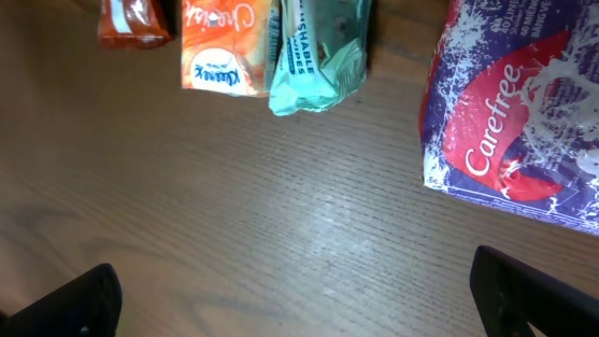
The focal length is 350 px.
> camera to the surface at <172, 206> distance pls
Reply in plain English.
In camera coordinates, the surface at <172, 206> has a depth of 26.4 centimetres.
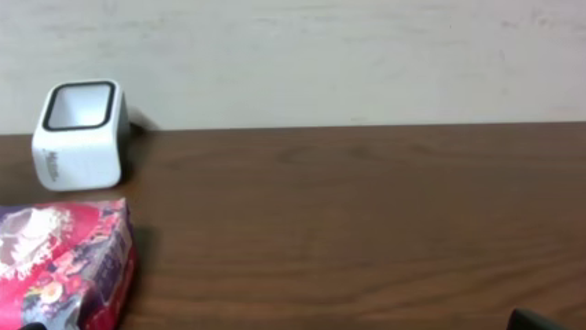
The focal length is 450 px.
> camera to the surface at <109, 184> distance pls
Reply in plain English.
In camera coordinates, the surface at <109, 184> has a depth of 47.0 centimetres.
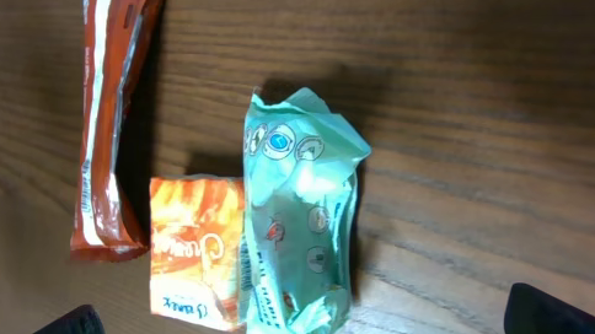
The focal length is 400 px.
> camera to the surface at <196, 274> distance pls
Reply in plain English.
In camera coordinates, the surface at <196, 274> has a depth of 18.6 centimetres.
